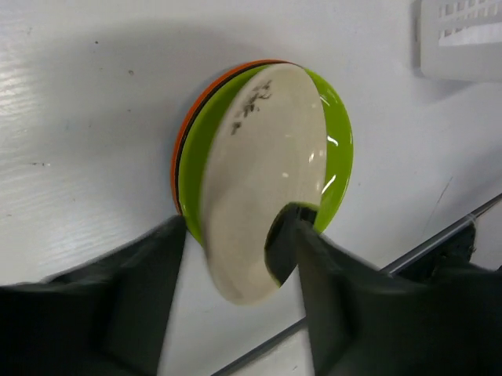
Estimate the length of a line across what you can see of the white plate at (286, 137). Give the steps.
Physical span ≈ 15.7 cm
Opposite edges: (242, 303), (283, 63)
Span in the image = √((283 − 242)² + (303 − 63)²) = 243 px
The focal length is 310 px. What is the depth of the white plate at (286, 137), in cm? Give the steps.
Distance = focal length × physical span / span in the image = 310 × 15.7 / 243 = 20.0 cm
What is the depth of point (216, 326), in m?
0.280
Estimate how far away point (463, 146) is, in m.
0.418
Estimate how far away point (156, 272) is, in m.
0.106
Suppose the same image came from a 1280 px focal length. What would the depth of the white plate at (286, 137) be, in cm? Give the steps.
Distance = focal length × physical span / span in the image = 1280 × 15.7 / 243 = 82.7 cm
